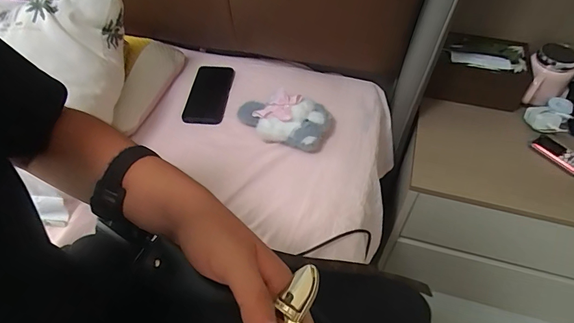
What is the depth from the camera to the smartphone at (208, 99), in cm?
79.0
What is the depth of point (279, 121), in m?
0.672
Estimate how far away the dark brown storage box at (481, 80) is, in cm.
86.5
